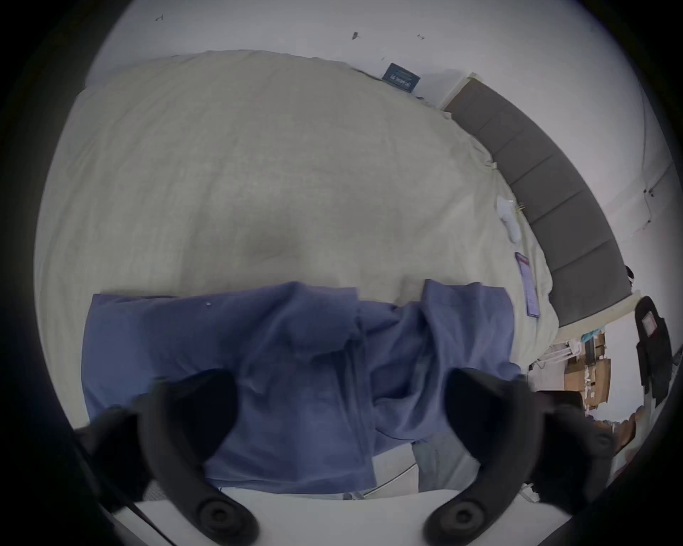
- Depth of the point at (249, 112) from the viewer? Reply in plain English.
- 206 millimeters or so.
- Could you estimate how far the point at (190, 291) is from the camera? Reply in plain English.
- Close to 121 millimeters.
- Would you say the point at (383, 284) or the point at (315, 144) is farther from the camera? Reply in plain English.
- I think the point at (315, 144).
- Camera distance of the point at (220, 216)? Reply in plain English.
- Somewhere near 149 millimeters.
